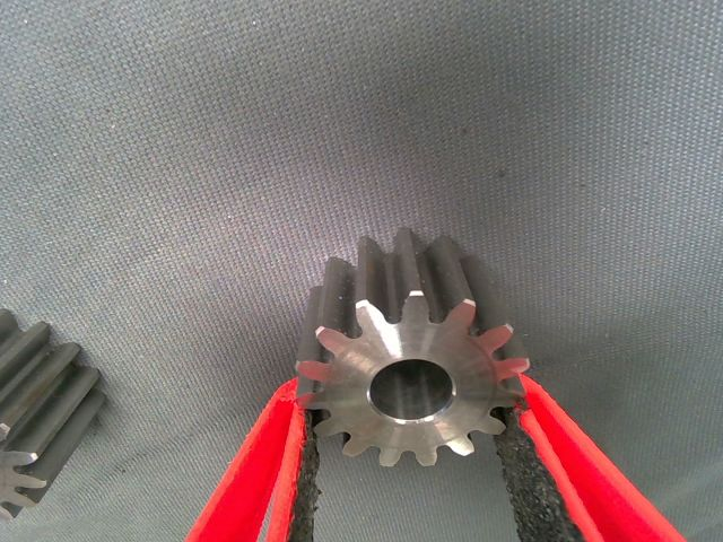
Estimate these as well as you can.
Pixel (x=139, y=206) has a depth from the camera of 8 cm.
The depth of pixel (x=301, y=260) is 9 cm.
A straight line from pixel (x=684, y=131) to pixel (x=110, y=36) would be 10 cm long.
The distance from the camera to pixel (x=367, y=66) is 7 cm.
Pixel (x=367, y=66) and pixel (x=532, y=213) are 4 cm apart.
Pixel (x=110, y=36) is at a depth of 7 cm.
